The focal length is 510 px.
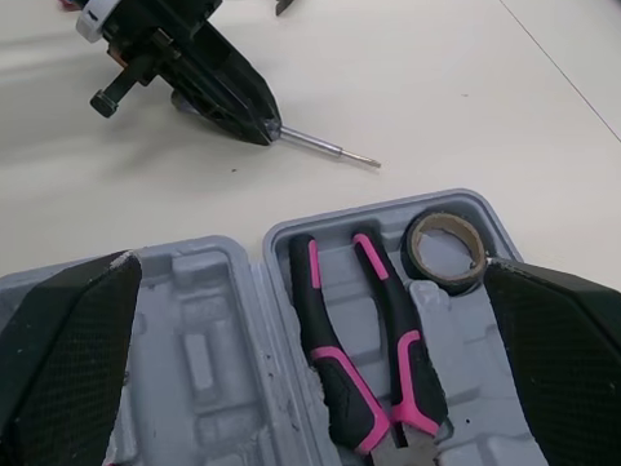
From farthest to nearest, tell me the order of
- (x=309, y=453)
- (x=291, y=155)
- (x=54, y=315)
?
(x=291, y=155), (x=309, y=453), (x=54, y=315)

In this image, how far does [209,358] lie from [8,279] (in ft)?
0.319

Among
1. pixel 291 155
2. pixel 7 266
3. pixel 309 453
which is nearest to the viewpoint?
pixel 309 453

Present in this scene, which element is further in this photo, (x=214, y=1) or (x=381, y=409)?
(x=214, y=1)

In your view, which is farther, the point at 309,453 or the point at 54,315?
the point at 309,453

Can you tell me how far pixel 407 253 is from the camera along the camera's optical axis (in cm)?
24.5

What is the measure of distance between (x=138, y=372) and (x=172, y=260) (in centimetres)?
5.1

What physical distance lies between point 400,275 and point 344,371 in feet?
0.201

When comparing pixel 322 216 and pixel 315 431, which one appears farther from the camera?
pixel 322 216

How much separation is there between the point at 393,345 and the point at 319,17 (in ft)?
0.811

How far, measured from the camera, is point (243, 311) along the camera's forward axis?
8.54 inches

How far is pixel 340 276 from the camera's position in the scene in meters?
0.240

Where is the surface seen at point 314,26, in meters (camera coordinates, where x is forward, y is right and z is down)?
(0.355, 0.002, -0.144)

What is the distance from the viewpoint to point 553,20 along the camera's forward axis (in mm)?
383

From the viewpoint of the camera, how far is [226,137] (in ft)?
0.968

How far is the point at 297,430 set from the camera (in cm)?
19.4

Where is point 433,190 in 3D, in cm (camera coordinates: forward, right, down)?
(28.6, 6.7, -2.3)

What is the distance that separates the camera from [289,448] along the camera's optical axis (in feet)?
0.622

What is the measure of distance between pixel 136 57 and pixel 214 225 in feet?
0.311

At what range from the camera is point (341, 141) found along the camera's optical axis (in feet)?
0.984

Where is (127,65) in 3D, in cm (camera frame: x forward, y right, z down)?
(26.0, -9.6, -8.8)

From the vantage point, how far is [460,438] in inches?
8.17
